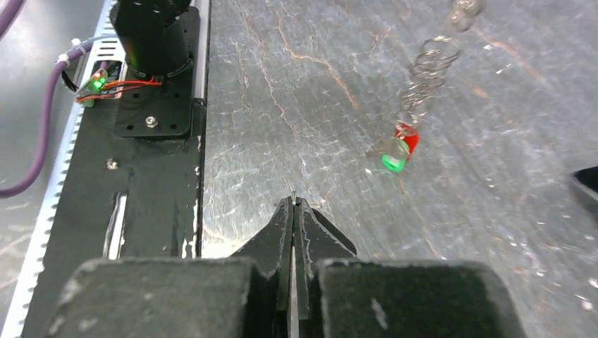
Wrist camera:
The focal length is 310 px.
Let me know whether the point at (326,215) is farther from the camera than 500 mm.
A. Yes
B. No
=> B. No
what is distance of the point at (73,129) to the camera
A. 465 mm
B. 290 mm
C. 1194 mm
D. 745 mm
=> B. 290 mm
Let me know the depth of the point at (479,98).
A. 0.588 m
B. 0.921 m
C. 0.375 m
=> C. 0.375 m
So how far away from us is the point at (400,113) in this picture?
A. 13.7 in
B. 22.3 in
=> A. 13.7 in
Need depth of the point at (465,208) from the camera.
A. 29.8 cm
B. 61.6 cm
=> A. 29.8 cm
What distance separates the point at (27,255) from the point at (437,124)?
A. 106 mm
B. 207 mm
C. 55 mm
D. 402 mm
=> D. 402 mm
